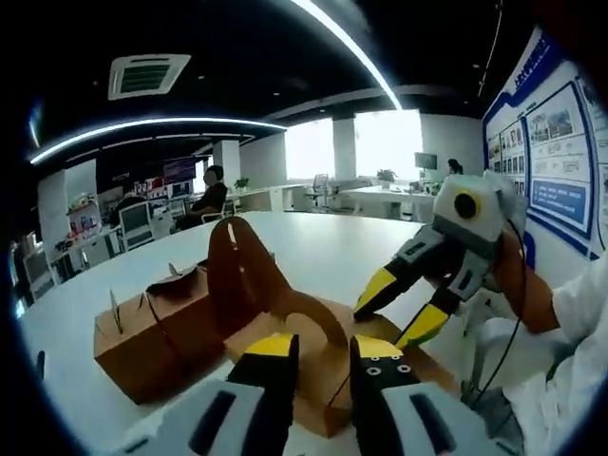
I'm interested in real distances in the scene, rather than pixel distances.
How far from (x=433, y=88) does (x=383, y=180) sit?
7.036 ft

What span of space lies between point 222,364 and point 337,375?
0.165 m

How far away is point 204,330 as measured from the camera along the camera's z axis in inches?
7.63

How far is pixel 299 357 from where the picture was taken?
0.123 metres

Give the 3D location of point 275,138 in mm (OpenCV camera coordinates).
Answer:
(-1185, -2923, 4969)

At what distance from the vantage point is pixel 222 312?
16.0 cm

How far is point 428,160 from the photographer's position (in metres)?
3.450

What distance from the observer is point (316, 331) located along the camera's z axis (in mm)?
142

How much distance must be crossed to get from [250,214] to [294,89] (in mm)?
3217

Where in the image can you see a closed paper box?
(152, 337)

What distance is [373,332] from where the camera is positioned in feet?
0.461

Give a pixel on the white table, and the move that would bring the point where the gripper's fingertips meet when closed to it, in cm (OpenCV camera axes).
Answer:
[313,242], offset (-1.1, -5.2, 47.6)

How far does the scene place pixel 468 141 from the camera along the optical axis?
293.3cm

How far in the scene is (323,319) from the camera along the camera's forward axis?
0.428 ft

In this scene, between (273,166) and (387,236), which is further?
(273,166)

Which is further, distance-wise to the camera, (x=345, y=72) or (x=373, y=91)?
(x=373, y=91)

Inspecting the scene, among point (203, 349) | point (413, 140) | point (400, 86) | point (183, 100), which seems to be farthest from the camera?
point (413, 140)

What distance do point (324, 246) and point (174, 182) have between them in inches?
119.55

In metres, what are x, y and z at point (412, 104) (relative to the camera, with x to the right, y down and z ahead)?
(2.038, -3.008, 3.213)

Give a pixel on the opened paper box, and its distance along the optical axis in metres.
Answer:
[313,366], 0.117 metres
